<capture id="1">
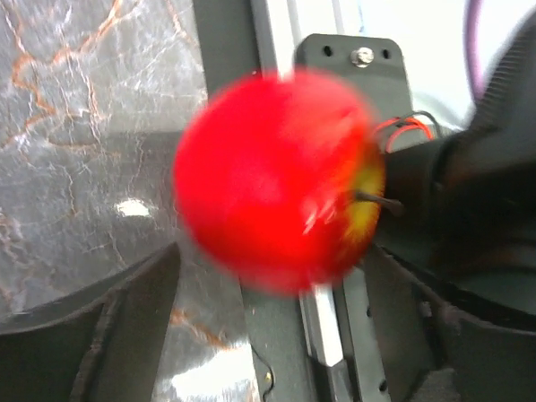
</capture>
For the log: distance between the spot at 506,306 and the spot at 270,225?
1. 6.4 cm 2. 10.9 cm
1
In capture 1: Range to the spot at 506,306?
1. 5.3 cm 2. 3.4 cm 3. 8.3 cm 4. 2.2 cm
3
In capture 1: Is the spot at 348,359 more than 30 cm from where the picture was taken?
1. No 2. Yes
1
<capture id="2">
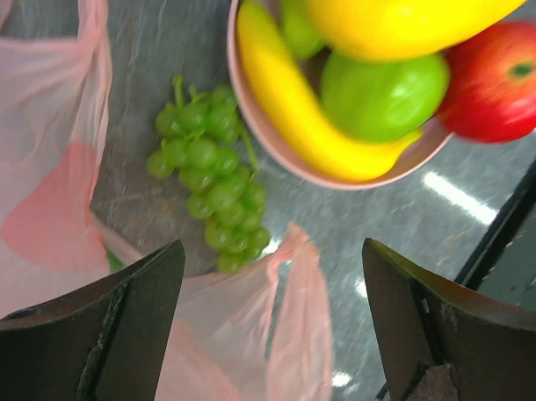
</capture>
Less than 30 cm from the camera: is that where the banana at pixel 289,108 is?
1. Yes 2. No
1
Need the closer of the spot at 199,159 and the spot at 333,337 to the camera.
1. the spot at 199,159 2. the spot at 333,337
1
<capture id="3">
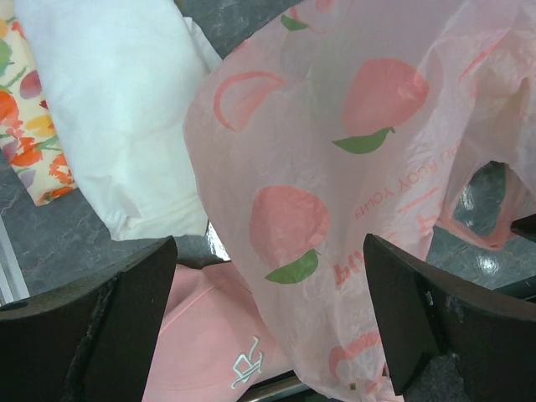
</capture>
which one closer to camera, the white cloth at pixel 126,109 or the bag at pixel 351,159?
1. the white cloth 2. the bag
2
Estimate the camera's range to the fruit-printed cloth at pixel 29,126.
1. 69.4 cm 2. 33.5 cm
2
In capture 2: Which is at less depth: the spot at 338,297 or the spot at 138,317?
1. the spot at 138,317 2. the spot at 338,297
1
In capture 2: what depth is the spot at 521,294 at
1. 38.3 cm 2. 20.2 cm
1
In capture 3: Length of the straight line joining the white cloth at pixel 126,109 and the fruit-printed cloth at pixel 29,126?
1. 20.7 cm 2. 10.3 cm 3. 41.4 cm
2
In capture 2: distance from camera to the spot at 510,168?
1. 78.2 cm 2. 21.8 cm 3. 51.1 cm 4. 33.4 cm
4
